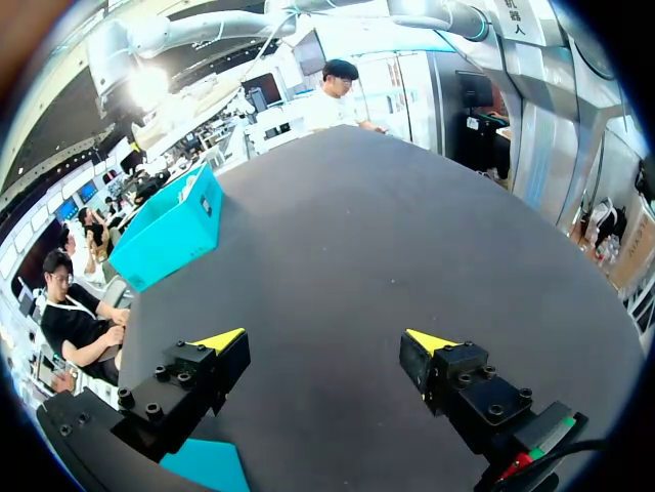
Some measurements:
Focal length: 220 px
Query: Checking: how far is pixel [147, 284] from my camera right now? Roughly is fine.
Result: 43 cm.
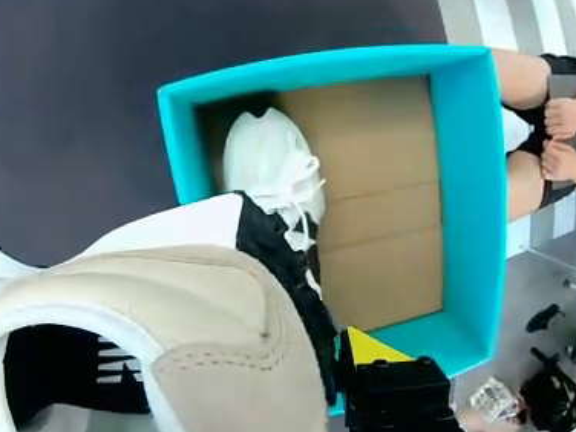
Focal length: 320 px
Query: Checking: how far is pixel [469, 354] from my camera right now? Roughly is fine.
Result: 34 cm.
